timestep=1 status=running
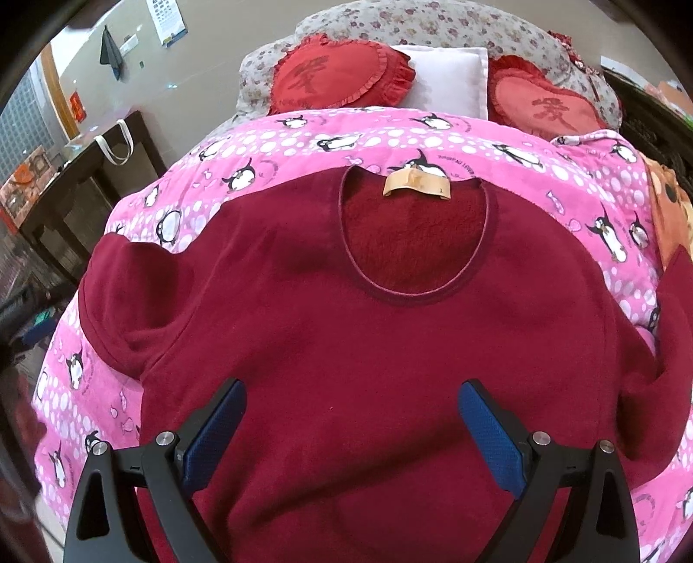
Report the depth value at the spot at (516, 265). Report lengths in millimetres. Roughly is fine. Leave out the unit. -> 144
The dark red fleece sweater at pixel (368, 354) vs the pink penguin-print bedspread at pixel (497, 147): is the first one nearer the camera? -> yep
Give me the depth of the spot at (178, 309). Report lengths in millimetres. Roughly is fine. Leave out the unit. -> 206
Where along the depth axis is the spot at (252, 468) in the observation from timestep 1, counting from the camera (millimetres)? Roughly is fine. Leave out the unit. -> 132
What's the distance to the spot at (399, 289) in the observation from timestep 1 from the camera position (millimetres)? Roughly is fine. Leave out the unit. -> 164
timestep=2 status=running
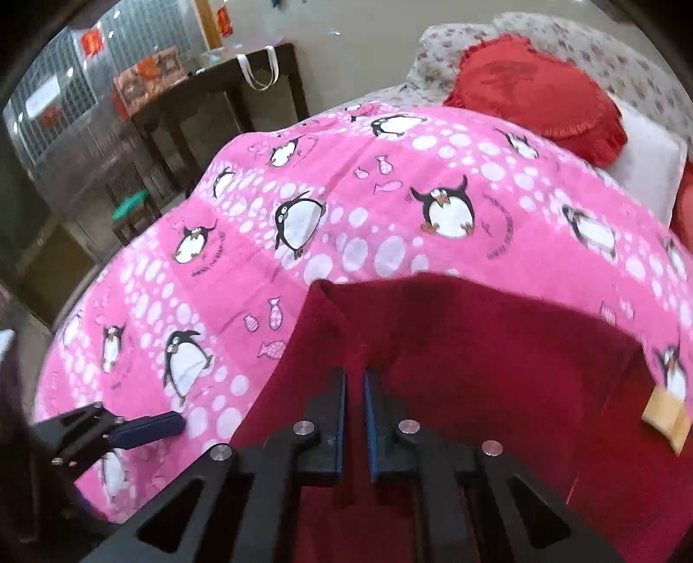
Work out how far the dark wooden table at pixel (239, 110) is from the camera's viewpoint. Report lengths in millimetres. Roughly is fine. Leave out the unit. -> 1630
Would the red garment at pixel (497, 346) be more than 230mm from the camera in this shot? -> nope
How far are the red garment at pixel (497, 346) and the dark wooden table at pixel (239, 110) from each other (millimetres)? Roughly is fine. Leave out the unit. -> 2449
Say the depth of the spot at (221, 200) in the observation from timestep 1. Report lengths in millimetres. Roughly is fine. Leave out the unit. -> 239
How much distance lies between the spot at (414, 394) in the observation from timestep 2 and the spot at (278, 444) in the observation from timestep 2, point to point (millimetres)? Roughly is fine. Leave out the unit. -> 65
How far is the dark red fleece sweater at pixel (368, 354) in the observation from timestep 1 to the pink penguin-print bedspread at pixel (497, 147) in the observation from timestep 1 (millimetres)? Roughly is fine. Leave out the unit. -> 235
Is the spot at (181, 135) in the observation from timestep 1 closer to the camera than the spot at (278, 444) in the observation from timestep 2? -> nope
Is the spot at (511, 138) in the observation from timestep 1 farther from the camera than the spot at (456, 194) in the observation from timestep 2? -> yep
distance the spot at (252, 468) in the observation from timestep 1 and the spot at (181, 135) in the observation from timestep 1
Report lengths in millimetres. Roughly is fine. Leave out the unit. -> 1731
